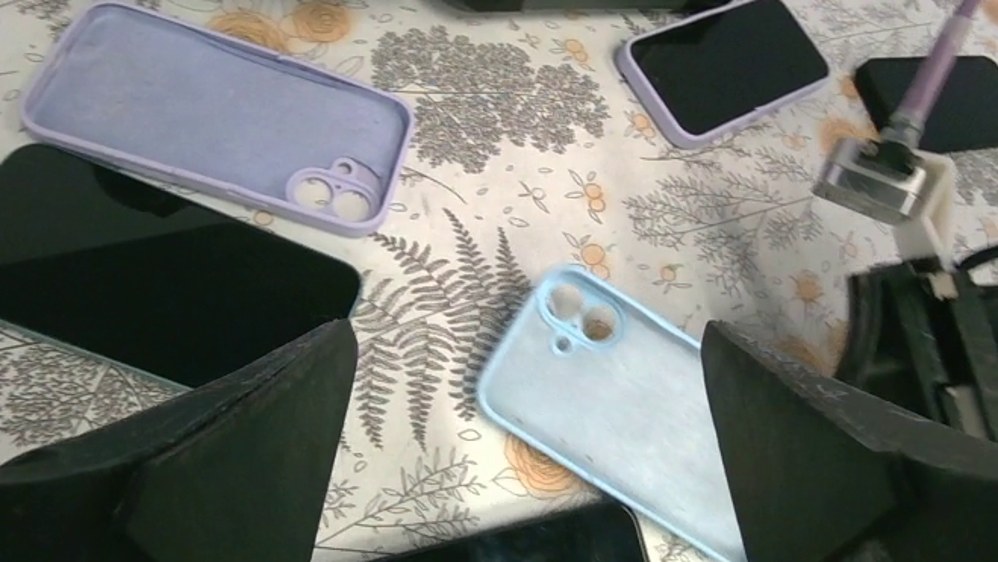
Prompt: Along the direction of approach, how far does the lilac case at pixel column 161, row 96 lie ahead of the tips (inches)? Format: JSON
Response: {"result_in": 6.0}

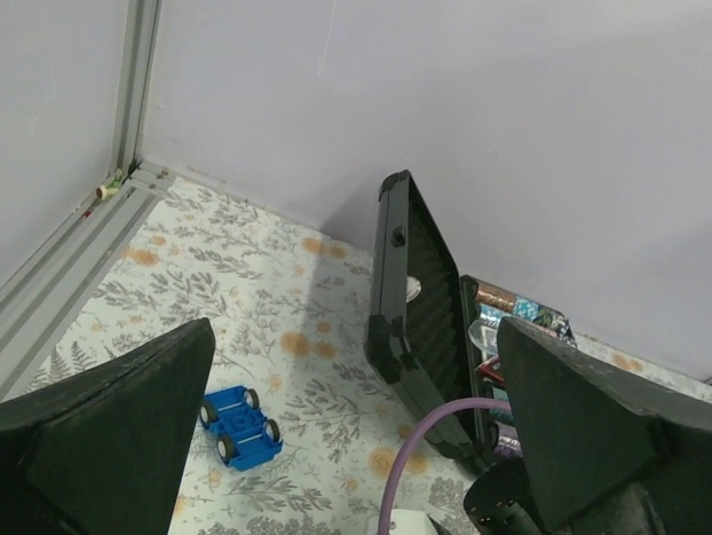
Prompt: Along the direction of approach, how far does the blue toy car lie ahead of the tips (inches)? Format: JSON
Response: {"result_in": 4.6}

